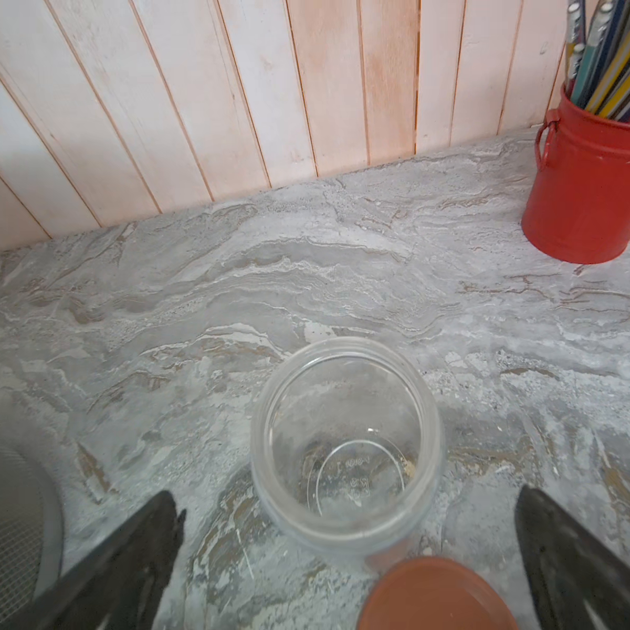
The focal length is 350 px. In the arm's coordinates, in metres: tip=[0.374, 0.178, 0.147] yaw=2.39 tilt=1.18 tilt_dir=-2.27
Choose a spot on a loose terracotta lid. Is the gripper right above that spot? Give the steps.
Loose terracotta lid: at (436, 598)
Spot straight below the gripper: (371, 544)
Offset right in the image: about 0.026 m
Offset up in the image: about -0.010 m
Image right, in the arm's axes = (cos(yaw), sin(yaw)) = (cos(2.39), sin(2.39)) = (-0.731, 0.683)
Image up, in the arm's axes = (-sin(yaw), cos(yaw)) = (-0.683, -0.731)
Move = offset right * image right + offset up * image up = 0.026 * (-0.731, 0.683) + (-0.010) * (-0.683, -0.731) = (-0.012, 0.025) m
Target = tip + move = (0.374, 0.178) + (-0.012, 0.025) = (0.362, 0.203) m
Distance to move = sqrt((-0.012)^2 + 0.025^2) = 0.028 m
Lined up (within 0.02 m)? 0.028 >= 0.02, so no
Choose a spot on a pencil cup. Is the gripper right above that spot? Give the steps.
Pencil cup: at (587, 184)
Spot straight below the gripper: (371, 544)
Offset right in the image: about 0.172 m
Offset up in the image: about 0.221 m
Image right, in the arm's axes = (cos(yaw), sin(yaw)) = (cos(2.39), sin(2.39)) = (-0.731, 0.683)
Image up, in the arm's axes = (-sin(yaw), cos(yaw)) = (-0.683, -0.731)
Move = offset right * image right + offset up * image up = 0.172 * (-0.731, 0.683) + 0.221 * (-0.683, -0.731) = (-0.277, -0.044) m
Target = tip + move = (0.374, 0.178) + (-0.277, -0.044) = (0.097, 0.134) m
Distance to move = sqrt((-0.277)^2 + (-0.044)^2) = 0.280 m
Lined up (within 0.02 m)? 0.280 >= 0.02, so no
